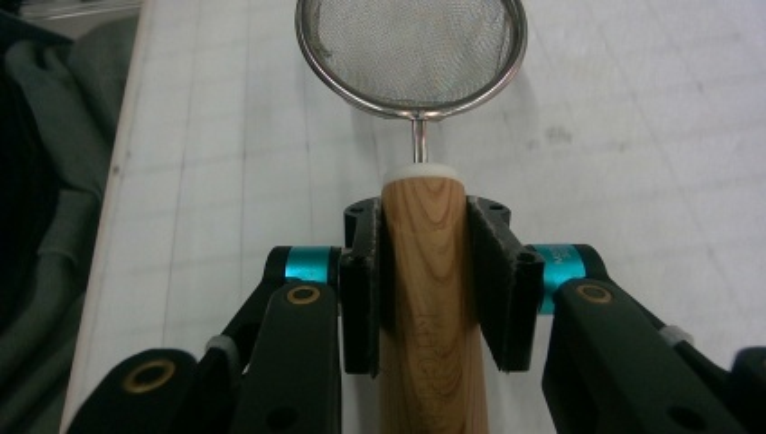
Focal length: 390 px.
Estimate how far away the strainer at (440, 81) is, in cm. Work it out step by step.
Physical span ~ 4.8 cm
Opposite edges: (324, 81), (508, 81)
Span in pixels = 508 - 324 = 184 px
Depth = focal length * physical span / span in pixels = 390 * 4.8 / 184 = 10.2 cm
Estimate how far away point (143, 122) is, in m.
0.156
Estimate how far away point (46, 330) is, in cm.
20.8
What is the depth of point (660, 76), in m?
0.144
